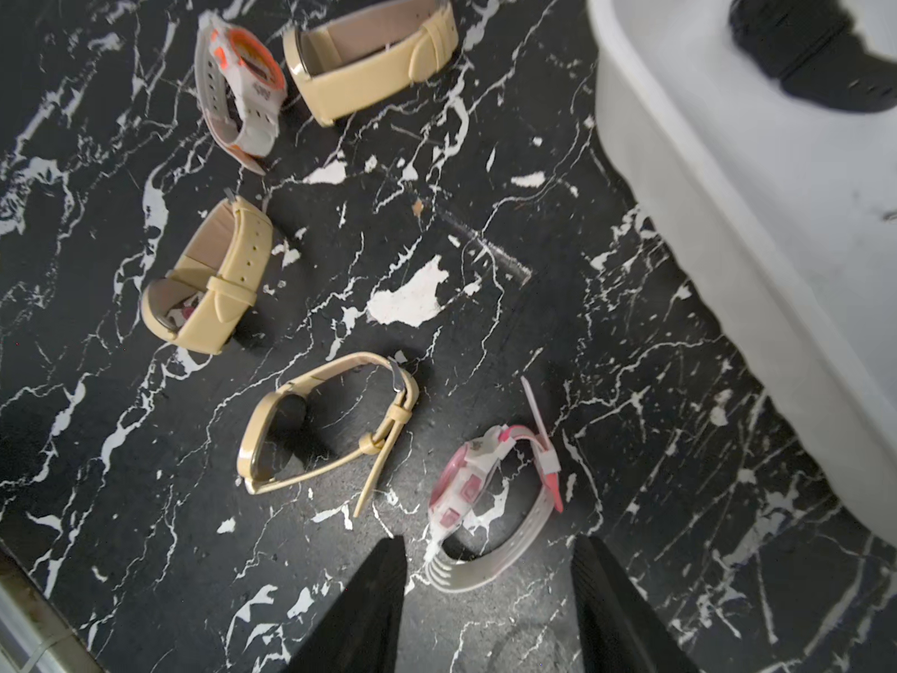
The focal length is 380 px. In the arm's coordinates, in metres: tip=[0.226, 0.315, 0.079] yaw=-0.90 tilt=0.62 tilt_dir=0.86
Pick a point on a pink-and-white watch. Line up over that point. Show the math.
Pink-and-white watch: pixel (480, 484)
Spot straight below the gripper: (515, 490)
Offset right in the picture: about -0.010 m
Offset up in the picture: about 0.008 m
Picture right, in the arm's axes = (cos(yaw), sin(yaw)) = (cos(-0.90), sin(-0.90)) = (0.622, -0.783)
Picture up, in the arm's axes = (-sin(yaw), cos(yaw)) = (0.783, 0.622)
Move = offset right * picture right + offset up * picture up = -0.010 * (0.622, -0.783) + 0.008 * (0.783, 0.622) = (0.000, 0.013) m
Goal = tip + move = (0.226, 0.315) + (0.000, 0.013) = (0.226, 0.328) m
Distance to move = sqrt(0.000^2 + 0.013^2) = 0.013 m
Lined up before the move (within 0.02 m)? 0.013 < 0.02, so yes
